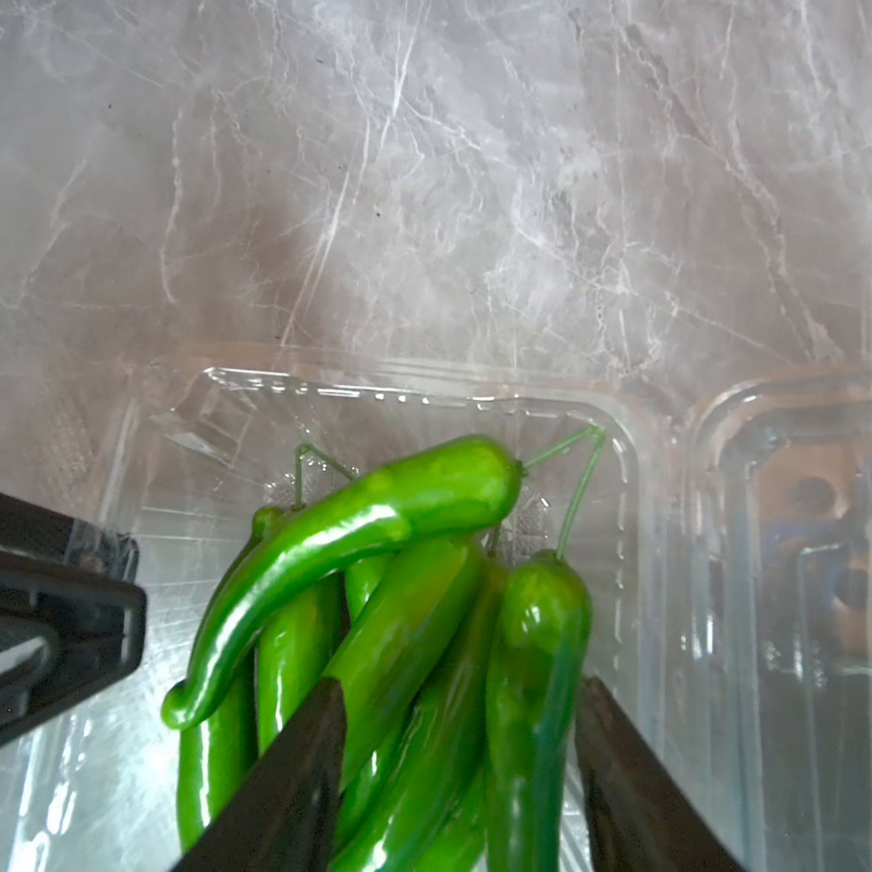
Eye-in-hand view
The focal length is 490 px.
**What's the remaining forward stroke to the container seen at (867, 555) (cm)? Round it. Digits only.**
7

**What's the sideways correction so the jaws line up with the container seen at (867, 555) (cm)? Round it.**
right: 13

